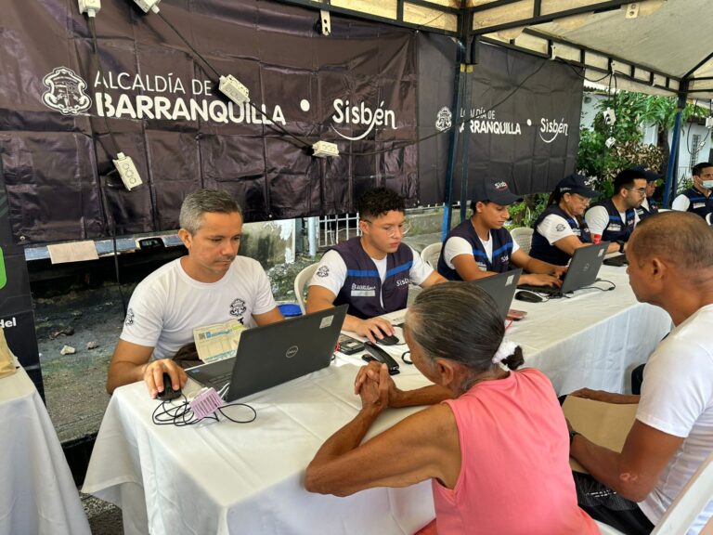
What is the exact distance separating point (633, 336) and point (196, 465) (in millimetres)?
2348

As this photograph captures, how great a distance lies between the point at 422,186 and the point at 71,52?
2.39 m

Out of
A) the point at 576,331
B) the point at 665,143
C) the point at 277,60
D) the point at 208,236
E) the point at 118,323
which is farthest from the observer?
the point at 665,143

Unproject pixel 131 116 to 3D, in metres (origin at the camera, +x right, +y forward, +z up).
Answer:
(-1.06, 2.22, 0.71)

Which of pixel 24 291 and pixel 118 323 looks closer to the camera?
pixel 24 291

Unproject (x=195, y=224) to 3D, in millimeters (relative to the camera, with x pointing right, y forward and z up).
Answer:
(-593, 1733, 159)

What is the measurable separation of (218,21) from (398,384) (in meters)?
2.05

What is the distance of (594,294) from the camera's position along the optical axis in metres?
2.63

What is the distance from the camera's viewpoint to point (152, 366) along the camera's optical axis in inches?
54.6

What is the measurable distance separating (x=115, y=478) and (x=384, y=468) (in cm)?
89

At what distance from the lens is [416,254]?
2557 mm

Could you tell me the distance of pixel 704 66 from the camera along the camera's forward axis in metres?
5.70

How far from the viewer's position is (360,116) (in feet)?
10.2

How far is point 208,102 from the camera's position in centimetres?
246

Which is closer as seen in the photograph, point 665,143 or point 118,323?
point 118,323

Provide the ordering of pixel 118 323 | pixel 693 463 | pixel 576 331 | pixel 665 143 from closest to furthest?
pixel 693 463
pixel 576 331
pixel 118 323
pixel 665 143

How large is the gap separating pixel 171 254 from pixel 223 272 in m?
3.08

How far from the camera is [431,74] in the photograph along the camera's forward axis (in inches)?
138

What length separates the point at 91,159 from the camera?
2.12m

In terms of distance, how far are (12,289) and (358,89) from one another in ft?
7.28

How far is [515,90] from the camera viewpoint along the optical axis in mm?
4289

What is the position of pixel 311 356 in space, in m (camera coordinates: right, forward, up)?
(-0.14, 1.46, -0.27)
